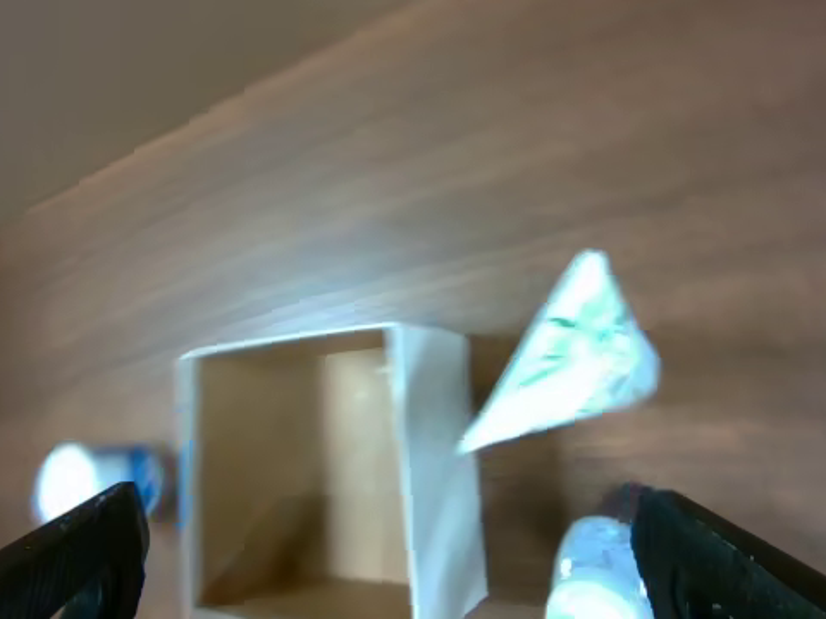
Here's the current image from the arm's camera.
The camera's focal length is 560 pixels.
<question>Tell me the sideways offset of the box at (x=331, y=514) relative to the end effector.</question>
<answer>Looks like 2.4 inches left.</answer>
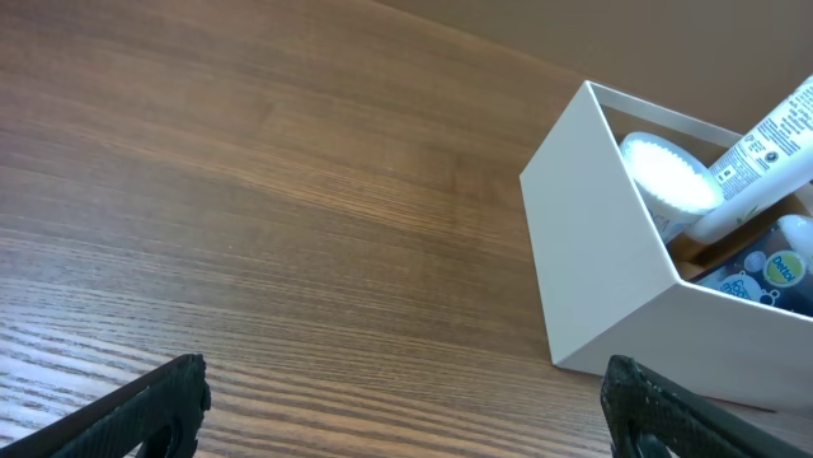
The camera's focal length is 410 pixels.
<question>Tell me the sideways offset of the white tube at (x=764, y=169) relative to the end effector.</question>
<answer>Looks like 10.4 inches right.</answer>
